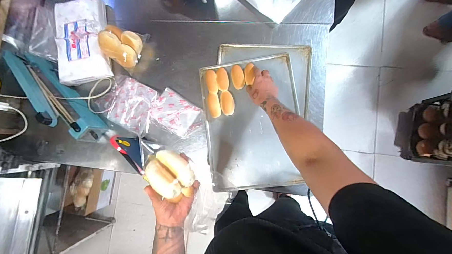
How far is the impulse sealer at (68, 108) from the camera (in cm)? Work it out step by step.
Endpoints: (7, 50), (89, 141)
Physical span ≈ 44.6 cm
Span in pixels = √((89 - 7)² + (141 - 50)²) = 122 px
Focal length ≈ 190 px
Distance from the camera = focal length × physical span / span in pixels = 190 × 44.6 / 122 = 69.5 cm
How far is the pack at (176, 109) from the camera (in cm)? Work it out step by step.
Endpoints: (155, 99), (197, 127)
Physical span ≈ 18.6 cm
Span in pixels = √((197 - 155)² + (127 - 99)²) = 50 px
Distance from the camera = focal length × physical span / span in pixels = 190 × 18.6 / 50 = 70.7 cm
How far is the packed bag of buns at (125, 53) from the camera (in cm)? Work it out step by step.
Endpoints: (99, 31), (147, 68)
Physical span ≈ 22.5 cm
Span in pixels = √((147 - 99)² + (68 - 31)²) = 61 px
Distance from the camera = focal length × physical span / span in pixels = 190 × 22.5 / 61 = 70.1 cm
